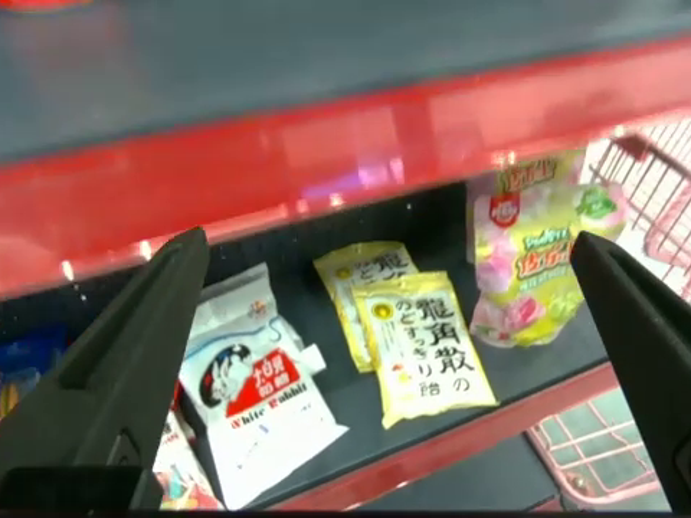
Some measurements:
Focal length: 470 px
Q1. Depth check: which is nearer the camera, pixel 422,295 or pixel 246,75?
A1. The closer one is pixel 246,75.

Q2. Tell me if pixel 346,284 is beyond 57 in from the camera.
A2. no

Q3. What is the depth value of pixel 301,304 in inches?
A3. Approximately 25.1 in.

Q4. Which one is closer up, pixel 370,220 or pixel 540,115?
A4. The closer one is pixel 540,115.

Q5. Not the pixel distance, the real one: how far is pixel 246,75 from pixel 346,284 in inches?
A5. About 18.1 in, straight-line.

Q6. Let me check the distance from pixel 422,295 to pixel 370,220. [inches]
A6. Around 5.3 in.

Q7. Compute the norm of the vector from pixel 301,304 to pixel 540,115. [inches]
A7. 18.4 in or so.

